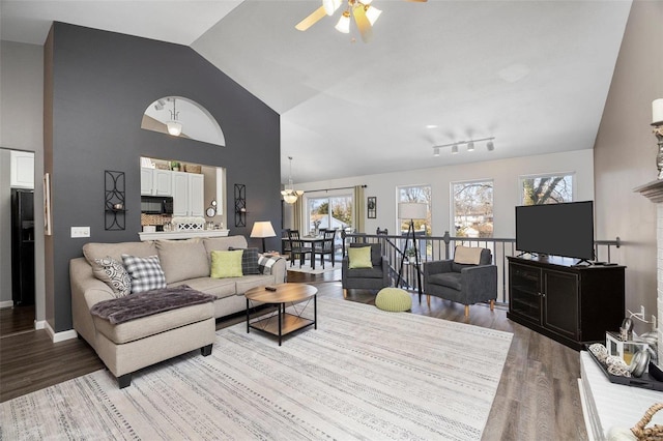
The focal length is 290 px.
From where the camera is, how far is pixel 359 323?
11.0 ft

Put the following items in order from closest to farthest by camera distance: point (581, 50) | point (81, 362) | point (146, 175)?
point (81, 362)
point (581, 50)
point (146, 175)

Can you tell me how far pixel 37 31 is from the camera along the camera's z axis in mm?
3084

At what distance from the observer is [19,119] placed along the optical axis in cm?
315

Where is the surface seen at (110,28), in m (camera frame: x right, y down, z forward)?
(-2.54, -2.20, 3.31)

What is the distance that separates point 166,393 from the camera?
2.03 metres

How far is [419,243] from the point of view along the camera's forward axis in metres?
6.90

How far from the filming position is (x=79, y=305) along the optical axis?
2789 mm

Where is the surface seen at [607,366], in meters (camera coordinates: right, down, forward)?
(1.68, 0.89, 1.76)

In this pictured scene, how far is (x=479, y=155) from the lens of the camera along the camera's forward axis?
6.06m

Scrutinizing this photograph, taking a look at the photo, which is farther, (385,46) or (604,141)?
(604,141)

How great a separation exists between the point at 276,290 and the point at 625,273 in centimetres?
355

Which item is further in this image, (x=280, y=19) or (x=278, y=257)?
(x=278, y=257)

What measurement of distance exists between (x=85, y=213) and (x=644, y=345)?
16.2 ft

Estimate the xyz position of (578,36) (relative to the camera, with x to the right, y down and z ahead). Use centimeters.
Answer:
(251, -187, 293)

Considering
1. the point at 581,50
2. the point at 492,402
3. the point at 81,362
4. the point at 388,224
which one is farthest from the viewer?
the point at 388,224

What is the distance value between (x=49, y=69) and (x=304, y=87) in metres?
2.98

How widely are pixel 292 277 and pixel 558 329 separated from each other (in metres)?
4.45

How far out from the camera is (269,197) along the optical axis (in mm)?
5258

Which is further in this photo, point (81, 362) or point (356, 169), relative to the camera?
point (356, 169)

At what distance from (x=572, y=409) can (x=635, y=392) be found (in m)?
0.39

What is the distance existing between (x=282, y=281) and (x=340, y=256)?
544 centimetres

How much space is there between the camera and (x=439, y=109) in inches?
176
